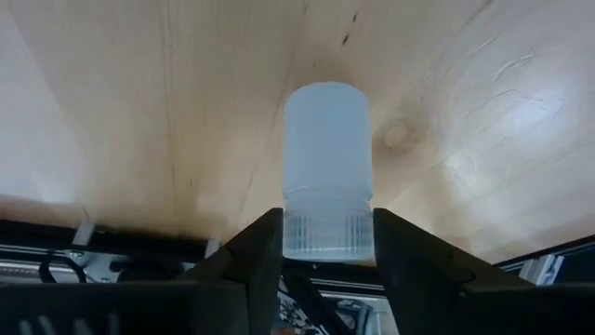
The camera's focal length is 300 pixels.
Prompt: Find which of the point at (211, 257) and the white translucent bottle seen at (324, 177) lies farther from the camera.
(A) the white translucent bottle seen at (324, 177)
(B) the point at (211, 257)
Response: A

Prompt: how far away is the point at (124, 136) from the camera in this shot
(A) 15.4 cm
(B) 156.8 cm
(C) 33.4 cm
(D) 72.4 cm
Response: A

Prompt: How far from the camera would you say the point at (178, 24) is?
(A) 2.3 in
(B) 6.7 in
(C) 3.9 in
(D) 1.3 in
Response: C

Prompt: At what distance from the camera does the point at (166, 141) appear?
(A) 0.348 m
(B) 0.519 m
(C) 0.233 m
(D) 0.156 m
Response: D

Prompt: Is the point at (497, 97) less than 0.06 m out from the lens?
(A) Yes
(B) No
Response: B

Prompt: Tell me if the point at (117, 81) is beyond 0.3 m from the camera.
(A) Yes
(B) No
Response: B

